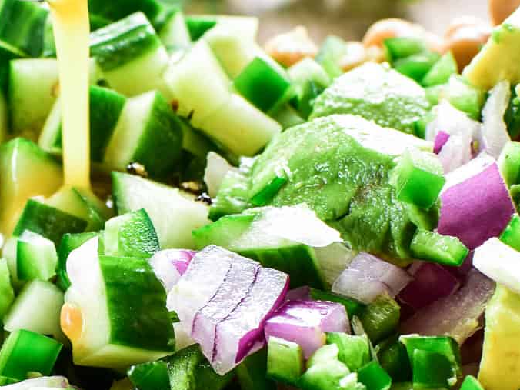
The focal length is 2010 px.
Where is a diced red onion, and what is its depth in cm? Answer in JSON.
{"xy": [226, 304], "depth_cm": 25.8}
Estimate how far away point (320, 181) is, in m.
0.271
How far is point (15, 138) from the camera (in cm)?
30.3
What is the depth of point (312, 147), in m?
0.273
